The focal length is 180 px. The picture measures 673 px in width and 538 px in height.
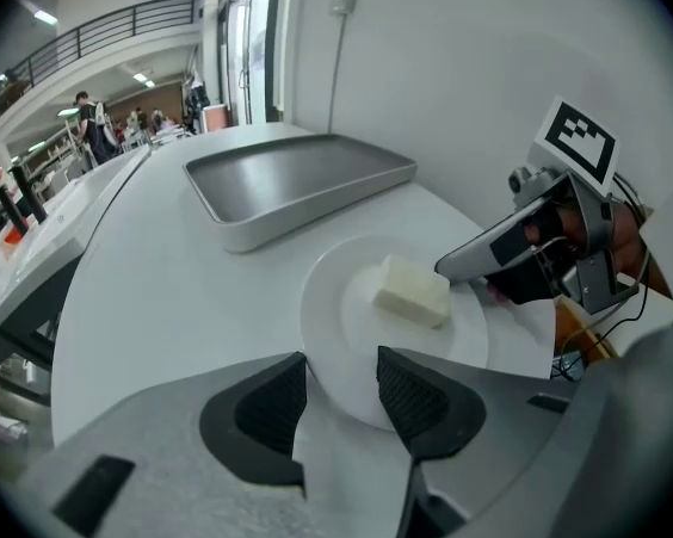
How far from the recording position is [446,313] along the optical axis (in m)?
0.111

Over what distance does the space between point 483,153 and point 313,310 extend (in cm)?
47.9

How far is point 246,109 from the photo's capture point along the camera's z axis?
154.7cm

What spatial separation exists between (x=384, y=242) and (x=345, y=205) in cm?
10.5

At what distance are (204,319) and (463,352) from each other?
7.63 inches

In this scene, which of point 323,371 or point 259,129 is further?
point 259,129

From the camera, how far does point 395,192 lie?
0.893 ft

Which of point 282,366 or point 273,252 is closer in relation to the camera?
point 282,366

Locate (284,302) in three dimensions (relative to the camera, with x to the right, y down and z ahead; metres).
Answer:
(-0.040, 0.026, 0.135)

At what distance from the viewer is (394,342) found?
114mm

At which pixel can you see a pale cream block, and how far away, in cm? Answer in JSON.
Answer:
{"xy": [413, 291], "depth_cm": 11.5}

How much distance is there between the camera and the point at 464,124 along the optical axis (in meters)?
0.285

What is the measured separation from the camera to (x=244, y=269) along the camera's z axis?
14.8 cm

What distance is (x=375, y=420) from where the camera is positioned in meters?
0.083

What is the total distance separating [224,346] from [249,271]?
0.212ft

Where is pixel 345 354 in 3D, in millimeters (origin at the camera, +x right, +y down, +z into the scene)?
(5, 52, 103)

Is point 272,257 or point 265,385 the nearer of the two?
point 265,385

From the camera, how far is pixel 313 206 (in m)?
0.182
